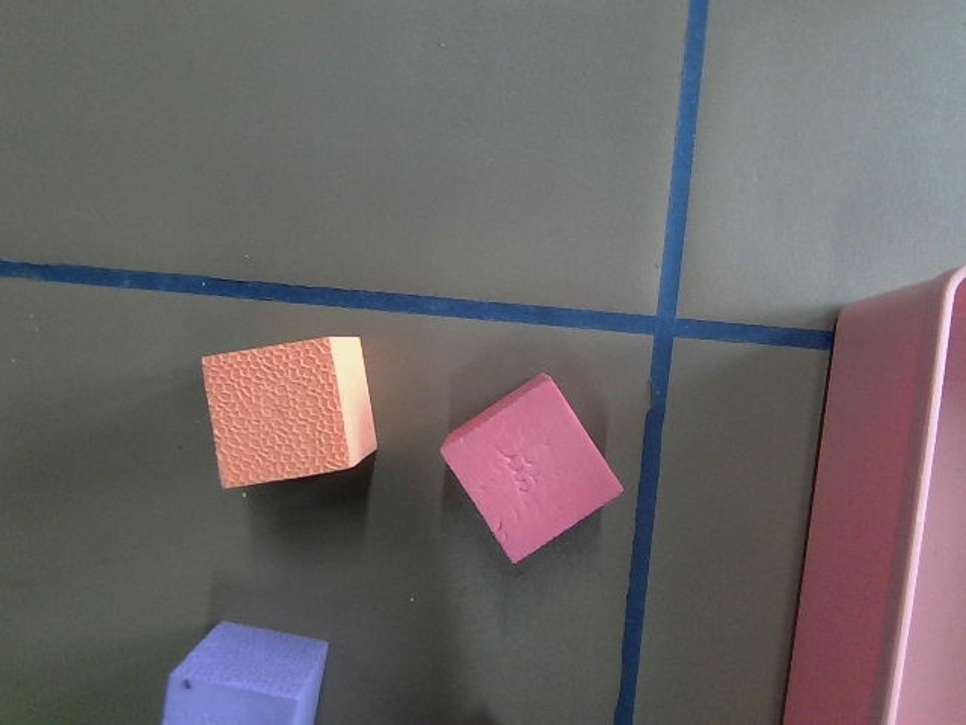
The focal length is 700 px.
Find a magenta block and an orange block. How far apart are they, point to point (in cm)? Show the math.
Magenta block: at (530, 465), depth: about 31.3 cm
Orange block: at (287, 411), depth: about 31.1 cm
Offset across the image: about 11.1 cm
Depth offset = 31.3 - 31.1 = 0.2 cm
Distance = sqrt(offset across the image^2 + depth offset^2) = sqrt(11.1^2 + 0.2^2) = 11.1 cm
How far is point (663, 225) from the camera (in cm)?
36.5
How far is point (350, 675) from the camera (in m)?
0.377
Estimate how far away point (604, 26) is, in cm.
36.2
